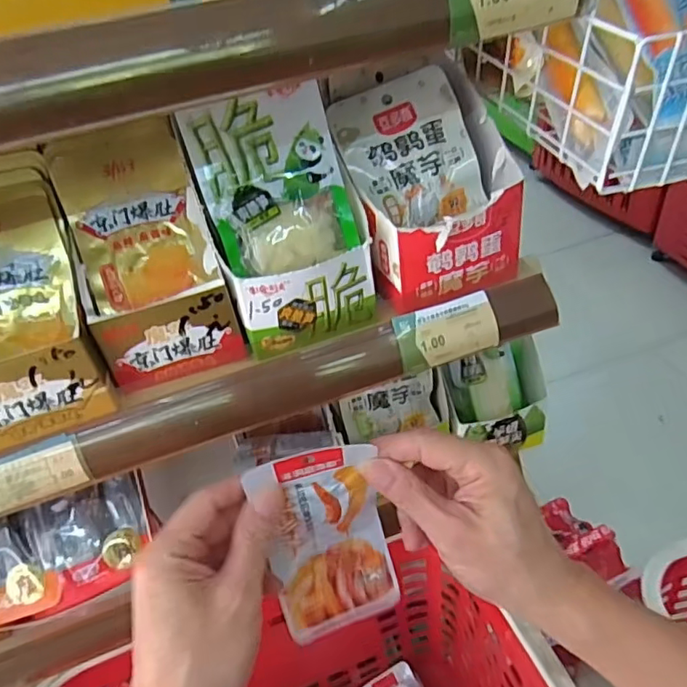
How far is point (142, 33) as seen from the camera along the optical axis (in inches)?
9.32

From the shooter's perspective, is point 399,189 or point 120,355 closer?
point 120,355

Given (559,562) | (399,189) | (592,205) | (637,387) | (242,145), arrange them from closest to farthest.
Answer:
(559,562) < (242,145) < (399,189) < (637,387) < (592,205)

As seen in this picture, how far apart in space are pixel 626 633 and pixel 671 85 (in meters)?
0.29

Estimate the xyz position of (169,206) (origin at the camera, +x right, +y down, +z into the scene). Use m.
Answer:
(-0.115, -0.091, 0.367)

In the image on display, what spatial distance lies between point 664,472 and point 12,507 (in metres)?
2.09

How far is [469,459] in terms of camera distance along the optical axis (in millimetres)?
312

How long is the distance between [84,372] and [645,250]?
7.629 ft

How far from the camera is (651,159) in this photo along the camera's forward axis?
1.029ft

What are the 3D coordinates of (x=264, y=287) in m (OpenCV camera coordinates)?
(-0.047, -0.034, 0.336)

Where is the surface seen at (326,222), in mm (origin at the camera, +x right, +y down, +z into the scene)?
(-11, -77, 354)

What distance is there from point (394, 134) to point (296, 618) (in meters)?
0.33

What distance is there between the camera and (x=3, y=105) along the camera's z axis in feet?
0.74

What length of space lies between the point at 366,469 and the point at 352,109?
0.800 feet

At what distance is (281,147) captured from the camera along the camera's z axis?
341 mm

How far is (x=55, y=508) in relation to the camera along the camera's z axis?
16.47 inches

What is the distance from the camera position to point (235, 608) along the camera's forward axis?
276 mm

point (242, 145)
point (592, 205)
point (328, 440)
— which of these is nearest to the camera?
point (242, 145)

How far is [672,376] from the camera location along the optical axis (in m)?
1.76

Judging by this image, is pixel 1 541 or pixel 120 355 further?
pixel 1 541

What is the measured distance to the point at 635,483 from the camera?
2.09 m

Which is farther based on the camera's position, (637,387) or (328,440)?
(637,387)

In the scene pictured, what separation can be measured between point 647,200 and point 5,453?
2262mm
